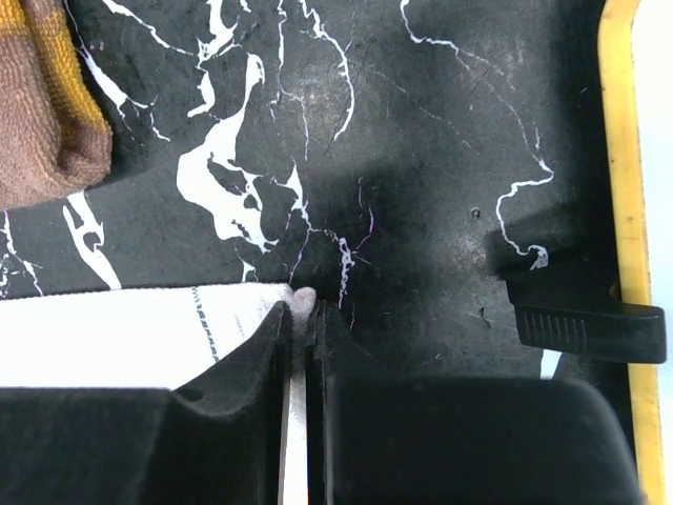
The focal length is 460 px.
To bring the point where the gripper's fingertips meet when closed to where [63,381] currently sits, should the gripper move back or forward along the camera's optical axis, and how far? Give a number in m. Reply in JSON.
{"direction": "forward", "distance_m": 0.024}

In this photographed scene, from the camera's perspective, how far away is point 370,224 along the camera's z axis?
14.1 cm

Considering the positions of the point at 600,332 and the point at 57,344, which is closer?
the point at 600,332

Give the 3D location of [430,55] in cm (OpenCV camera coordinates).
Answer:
(2.5, -5.3, 12.3)

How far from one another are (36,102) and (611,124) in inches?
5.53

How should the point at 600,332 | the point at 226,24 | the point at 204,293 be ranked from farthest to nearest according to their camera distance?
1. the point at 204,293
2. the point at 226,24
3. the point at 600,332

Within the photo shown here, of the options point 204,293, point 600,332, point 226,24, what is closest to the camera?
point 600,332

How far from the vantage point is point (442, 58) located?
0.123 meters

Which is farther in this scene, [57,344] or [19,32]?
[57,344]

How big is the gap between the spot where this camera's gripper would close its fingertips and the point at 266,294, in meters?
0.014

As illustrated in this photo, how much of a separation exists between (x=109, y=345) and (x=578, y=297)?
15.5 centimetres

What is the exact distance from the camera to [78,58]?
13.7 centimetres

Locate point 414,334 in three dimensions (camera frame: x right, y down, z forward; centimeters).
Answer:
(2.6, 2.7, 15.0)

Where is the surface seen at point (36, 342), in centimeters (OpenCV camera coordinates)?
(-11.6, 3.5, 17.2)

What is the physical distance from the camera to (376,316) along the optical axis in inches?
5.91

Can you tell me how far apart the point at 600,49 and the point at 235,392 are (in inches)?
3.85

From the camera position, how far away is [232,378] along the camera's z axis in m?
0.081

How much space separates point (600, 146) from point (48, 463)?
138 millimetres

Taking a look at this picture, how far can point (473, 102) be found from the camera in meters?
0.126

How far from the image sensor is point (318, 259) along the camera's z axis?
0.482 ft

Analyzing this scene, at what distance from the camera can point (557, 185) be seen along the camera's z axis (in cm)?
12.9

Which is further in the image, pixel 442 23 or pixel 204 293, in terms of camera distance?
pixel 204 293

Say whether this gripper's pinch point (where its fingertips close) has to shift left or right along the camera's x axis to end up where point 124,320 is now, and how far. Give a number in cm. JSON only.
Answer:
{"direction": "left", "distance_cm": 6.6}

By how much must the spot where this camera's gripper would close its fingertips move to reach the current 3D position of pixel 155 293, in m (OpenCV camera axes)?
(-0.053, -0.004, 0.010)

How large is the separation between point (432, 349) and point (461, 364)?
1.1 centimetres

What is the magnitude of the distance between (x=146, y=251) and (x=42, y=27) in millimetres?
71

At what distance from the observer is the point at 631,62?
3.61 inches
